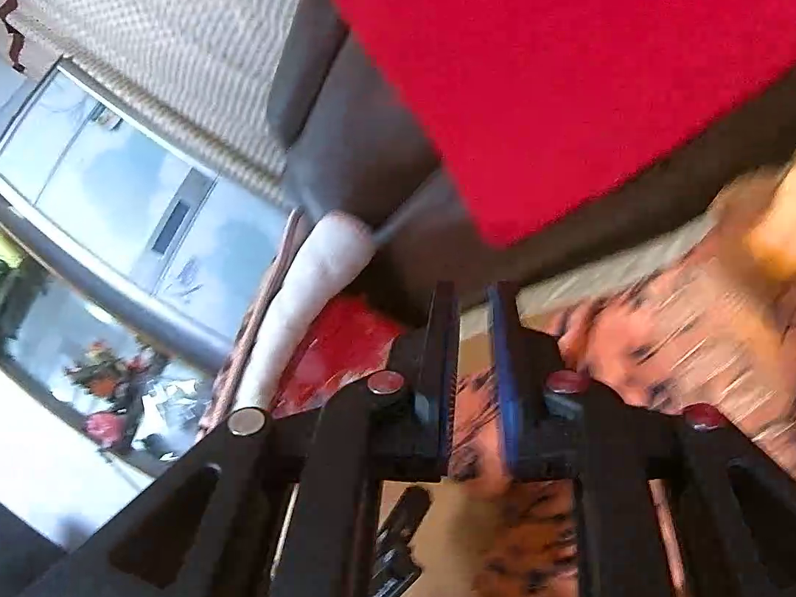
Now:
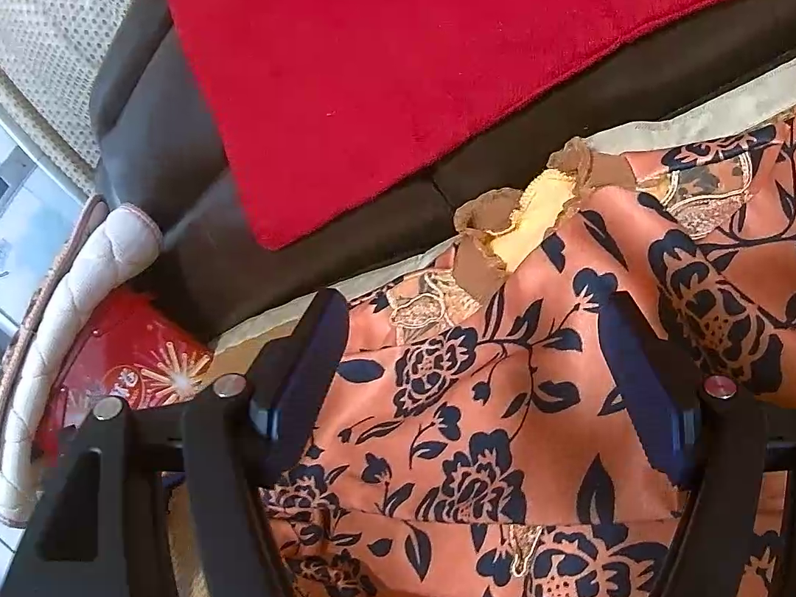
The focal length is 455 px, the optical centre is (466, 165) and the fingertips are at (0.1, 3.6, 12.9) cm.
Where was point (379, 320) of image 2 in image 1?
[635, 317]
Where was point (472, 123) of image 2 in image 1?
[713, 110]
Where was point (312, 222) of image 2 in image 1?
[547, 216]
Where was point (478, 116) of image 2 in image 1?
[719, 101]
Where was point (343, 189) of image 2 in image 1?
[576, 181]
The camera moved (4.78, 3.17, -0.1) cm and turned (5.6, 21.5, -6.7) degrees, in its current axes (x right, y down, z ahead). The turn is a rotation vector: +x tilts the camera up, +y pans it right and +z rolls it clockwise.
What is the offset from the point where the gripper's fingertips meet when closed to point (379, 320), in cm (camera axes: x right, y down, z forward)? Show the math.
In image 1: (635, 317)
Lens distortion: too large to triangulate
Depth ≈ 31.6 cm
Right of the camera ≈ -6.4 cm
Down from the camera ≈ 11.4 cm
Offset = (right, down, depth) - fingertips = (-6.4, 11.4, 31.6) - (0.1, 3.6, 12.9) = (-6.5, 7.8, 18.7) cm
Would closing now pinch that exact spot? no
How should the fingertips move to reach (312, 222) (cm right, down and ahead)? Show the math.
In image 1: (547, 216)
Lens distortion: too large to triangulate
Depth ≈ 36.4 cm
Right of the camera ≈ -12.9 cm
Down from the camera ≈ 4.8 cm
Offset = (right, down, depth) - fingertips = (-12.9, 4.8, 36.4) - (0.1, 3.6, 12.9) = (-13.0, 1.2, 23.5) cm
Would closing now pinch that exact spot? no
